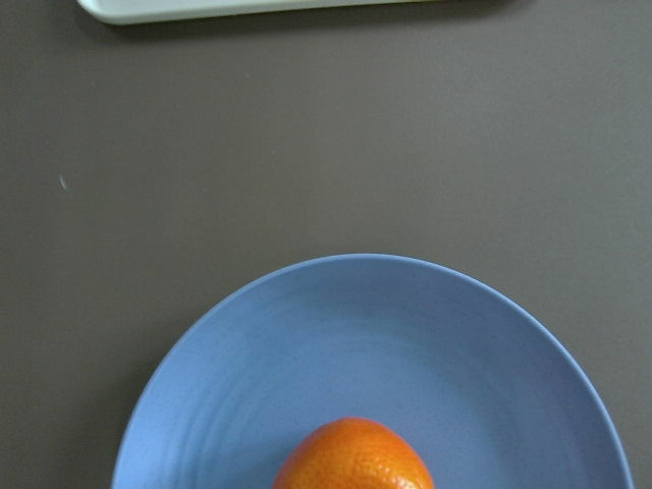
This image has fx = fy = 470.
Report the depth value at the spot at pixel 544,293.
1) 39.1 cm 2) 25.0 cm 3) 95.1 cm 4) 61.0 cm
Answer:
2)
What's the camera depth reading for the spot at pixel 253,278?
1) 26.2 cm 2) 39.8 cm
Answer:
1)
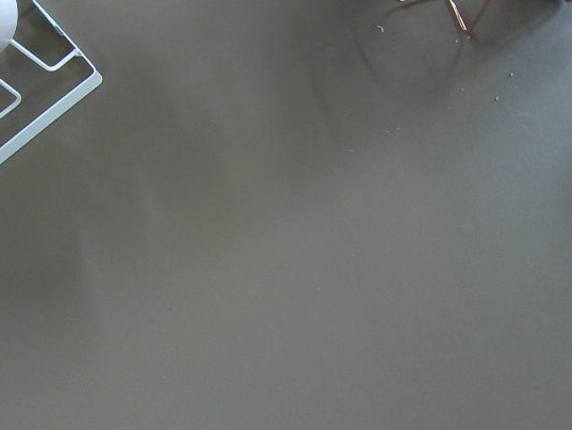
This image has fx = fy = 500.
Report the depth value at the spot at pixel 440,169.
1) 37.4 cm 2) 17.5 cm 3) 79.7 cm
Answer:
1)
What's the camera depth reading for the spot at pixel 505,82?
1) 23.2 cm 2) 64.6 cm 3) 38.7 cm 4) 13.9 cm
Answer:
3)
